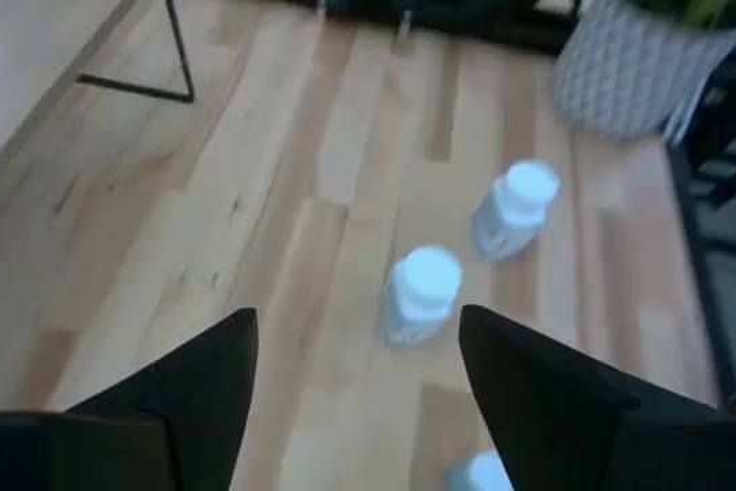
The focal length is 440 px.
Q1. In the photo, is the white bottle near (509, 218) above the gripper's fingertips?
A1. yes

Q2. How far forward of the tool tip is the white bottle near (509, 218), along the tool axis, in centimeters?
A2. 24.3 cm

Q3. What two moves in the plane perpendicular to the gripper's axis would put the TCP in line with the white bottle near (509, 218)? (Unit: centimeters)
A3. right: 14.2 cm, then down: 4.1 cm

